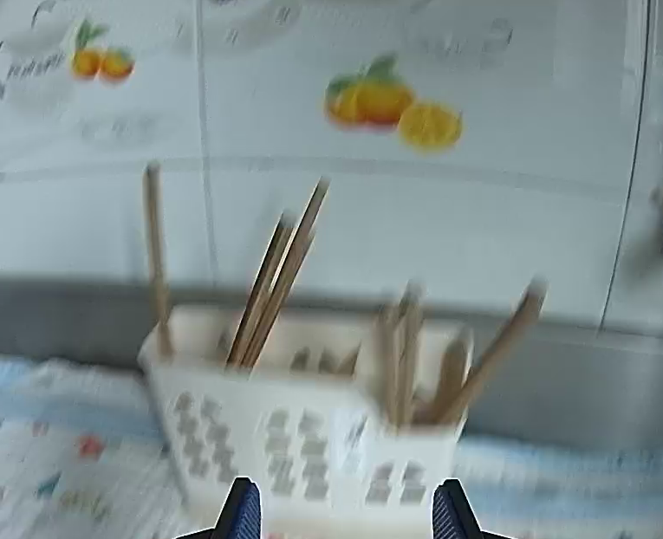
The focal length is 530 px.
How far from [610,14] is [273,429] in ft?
1.189

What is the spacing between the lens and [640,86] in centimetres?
32.5

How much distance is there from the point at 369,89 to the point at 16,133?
33.7 centimetres

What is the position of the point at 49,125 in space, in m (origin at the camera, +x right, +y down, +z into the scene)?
(-0.258, -0.143, 0.435)

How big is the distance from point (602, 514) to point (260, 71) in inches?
16.87

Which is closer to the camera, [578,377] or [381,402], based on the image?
[381,402]

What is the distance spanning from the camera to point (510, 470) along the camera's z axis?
1.291 feet

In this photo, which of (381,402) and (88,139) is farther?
(88,139)

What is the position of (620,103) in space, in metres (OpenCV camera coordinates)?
(0.205, -0.128, 0.334)

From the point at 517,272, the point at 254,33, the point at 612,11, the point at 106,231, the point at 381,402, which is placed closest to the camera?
the point at 381,402

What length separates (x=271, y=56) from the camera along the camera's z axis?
379 millimetres

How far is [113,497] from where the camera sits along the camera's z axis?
0.367 metres

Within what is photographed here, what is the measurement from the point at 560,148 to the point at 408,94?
11.6 cm

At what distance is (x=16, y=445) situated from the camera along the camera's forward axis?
417 millimetres

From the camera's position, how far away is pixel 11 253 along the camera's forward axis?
50.1cm

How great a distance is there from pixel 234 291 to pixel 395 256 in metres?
0.141

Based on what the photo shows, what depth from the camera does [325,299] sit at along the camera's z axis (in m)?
0.440

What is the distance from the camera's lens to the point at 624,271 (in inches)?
14.91

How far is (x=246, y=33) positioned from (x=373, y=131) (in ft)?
0.403

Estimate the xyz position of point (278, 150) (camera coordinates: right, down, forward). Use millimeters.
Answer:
(-41, -93, 406)

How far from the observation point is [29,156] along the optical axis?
452 millimetres

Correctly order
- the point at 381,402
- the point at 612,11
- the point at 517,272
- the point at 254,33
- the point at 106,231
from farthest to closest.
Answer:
the point at 106,231 > the point at 517,272 > the point at 254,33 > the point at 612,11 > the point at 381,402

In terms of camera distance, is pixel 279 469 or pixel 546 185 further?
pixel 546 185
